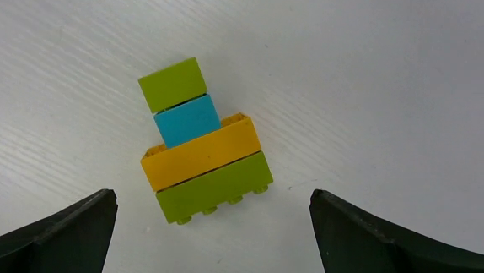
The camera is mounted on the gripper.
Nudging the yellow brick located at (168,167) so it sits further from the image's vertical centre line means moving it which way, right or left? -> left
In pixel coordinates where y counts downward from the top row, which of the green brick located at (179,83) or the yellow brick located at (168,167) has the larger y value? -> the yellow brick
